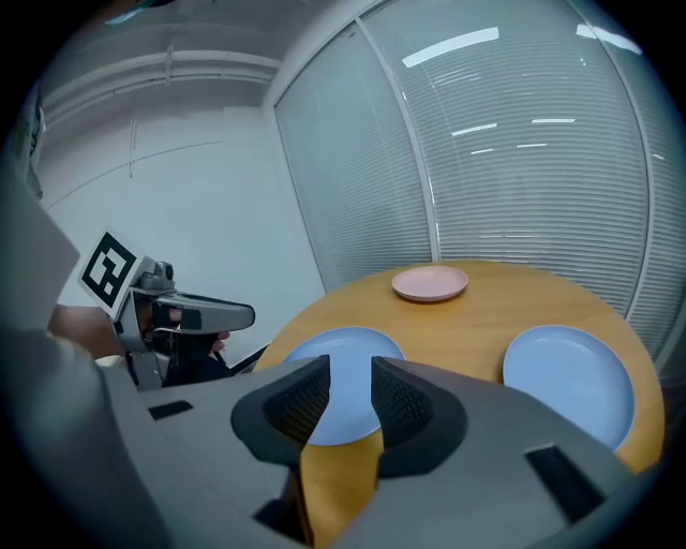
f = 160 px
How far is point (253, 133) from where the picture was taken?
1.231m
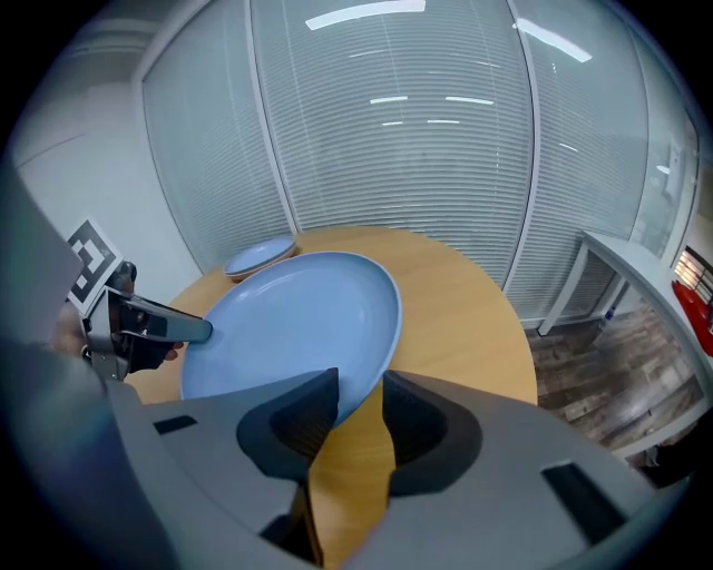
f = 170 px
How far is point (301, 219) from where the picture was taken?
0.817m
